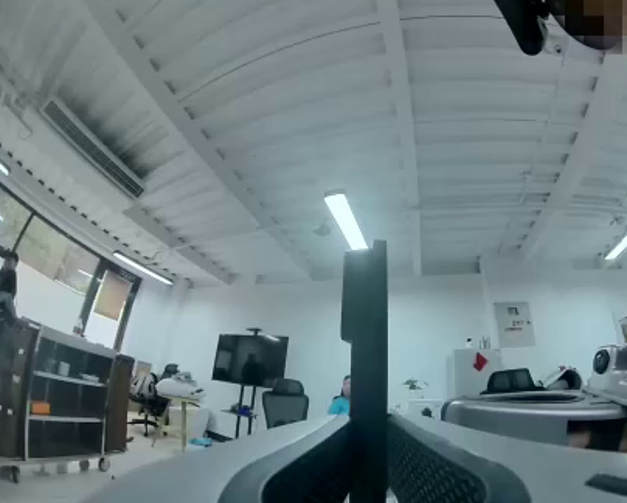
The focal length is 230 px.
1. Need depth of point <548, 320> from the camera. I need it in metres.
1.967 metres.
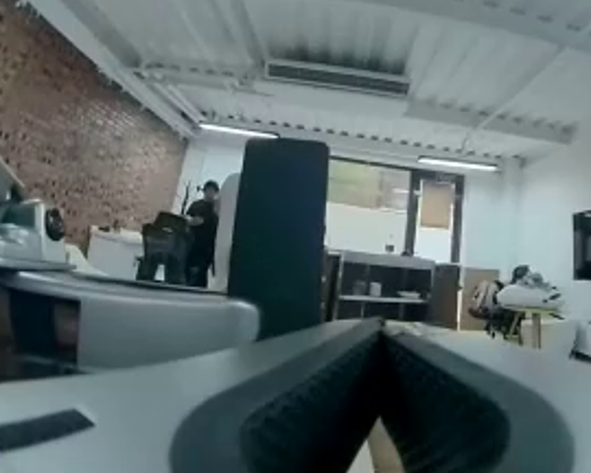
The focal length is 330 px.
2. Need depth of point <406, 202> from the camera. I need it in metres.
4.211 metres.
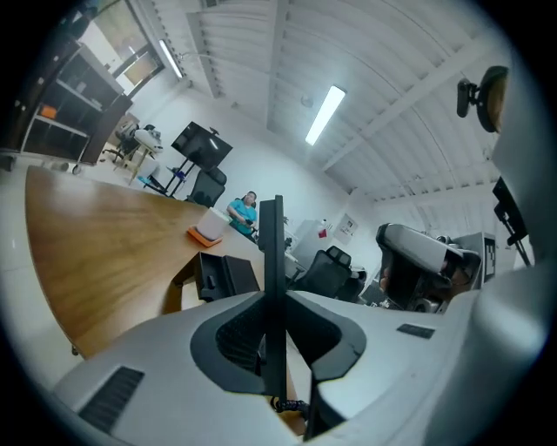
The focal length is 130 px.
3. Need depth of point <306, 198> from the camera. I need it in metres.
2.958 metres.
